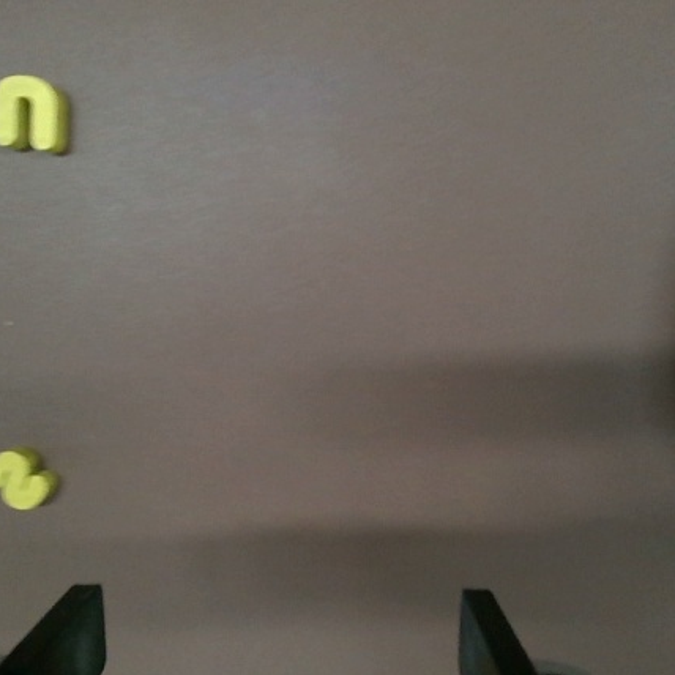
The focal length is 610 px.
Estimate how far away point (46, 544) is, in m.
0.252
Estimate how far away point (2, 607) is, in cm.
26.0
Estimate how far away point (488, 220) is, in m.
0.213
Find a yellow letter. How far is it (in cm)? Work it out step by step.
Location: (27, 103)
Endpoints: (28, 145), (31, 76)
Size in the image = √((31 - 28)² + (145 - 76)²) = 69 px
Actual size ≈ 2.4 cm
Depth = focal length · actual size / size in the image = 610 · 2.4 / 69 = 21.2 cm
